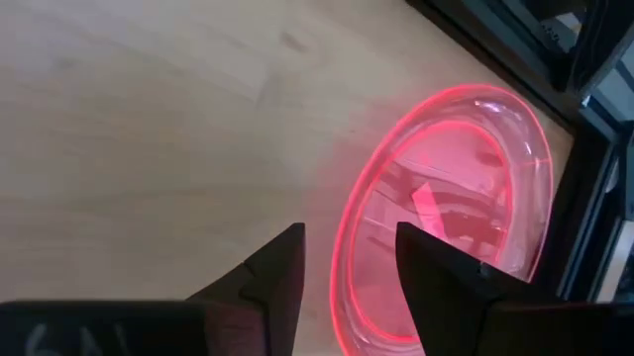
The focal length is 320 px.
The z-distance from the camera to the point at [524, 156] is 19.0 centimeters.
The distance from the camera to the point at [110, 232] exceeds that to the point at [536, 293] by 2.4 centimeters.
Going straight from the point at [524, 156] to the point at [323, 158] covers 14.4 centimeters.
